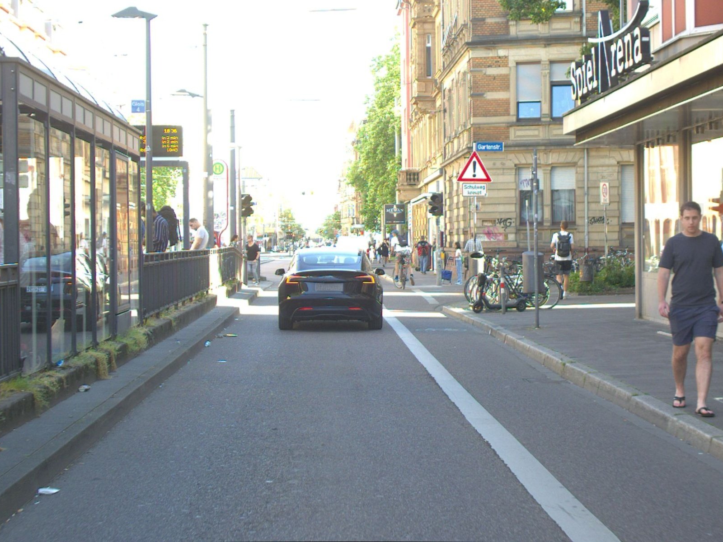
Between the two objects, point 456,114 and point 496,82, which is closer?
point 496,82

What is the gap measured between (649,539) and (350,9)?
41125 mm

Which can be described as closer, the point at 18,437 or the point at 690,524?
the point at 690,524

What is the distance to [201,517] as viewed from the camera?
29.0 ft

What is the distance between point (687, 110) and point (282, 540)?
1260cm

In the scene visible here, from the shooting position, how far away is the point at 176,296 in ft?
76.4

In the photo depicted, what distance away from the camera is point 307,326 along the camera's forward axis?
28.8 metres

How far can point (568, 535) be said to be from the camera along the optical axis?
27.3 feet

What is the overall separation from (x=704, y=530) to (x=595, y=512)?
0.71 metres

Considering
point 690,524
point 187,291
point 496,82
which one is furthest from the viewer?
point 496,82

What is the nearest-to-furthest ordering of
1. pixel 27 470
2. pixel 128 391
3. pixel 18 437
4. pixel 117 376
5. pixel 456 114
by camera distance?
pixel 27 470, pixel 18 437, pixel 128 391, pixel 117 376, pixel 456 114

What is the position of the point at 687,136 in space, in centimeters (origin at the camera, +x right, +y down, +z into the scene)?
(493, -203, 2349)

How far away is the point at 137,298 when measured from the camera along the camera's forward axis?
17989 mm

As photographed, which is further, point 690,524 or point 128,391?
point 128,391

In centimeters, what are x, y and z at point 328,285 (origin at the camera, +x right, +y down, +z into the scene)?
(-55, 24, 2591)

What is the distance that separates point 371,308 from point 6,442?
639 inches

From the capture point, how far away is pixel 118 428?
12249 mm

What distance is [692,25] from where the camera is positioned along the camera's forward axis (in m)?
21.2

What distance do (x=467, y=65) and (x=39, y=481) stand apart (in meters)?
52.8

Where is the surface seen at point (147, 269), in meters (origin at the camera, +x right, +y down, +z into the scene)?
(-2.69, -0.02, 19.34)

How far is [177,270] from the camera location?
2326 centimetres

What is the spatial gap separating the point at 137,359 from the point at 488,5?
3994 centimetres

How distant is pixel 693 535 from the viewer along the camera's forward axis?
8.31 metres
